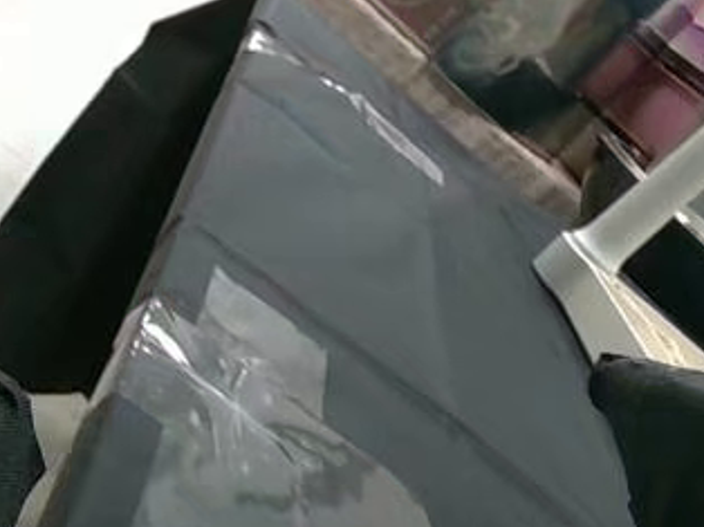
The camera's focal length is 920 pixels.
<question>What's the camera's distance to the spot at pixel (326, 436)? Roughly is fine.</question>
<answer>298 millimeters</answer>
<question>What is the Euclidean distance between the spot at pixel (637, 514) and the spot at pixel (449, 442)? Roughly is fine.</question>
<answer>274 millimeters</answer>
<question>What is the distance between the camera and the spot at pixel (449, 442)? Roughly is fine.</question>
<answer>369 millimeters</answer>
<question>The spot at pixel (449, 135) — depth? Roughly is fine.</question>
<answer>898 millimeters</answer>
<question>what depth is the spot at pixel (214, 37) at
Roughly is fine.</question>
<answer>862 millimeters</answer>
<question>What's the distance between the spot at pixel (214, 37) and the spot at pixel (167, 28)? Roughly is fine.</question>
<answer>55 millimeters</answer>
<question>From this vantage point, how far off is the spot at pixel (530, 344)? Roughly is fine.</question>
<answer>563 millimeters</answer>
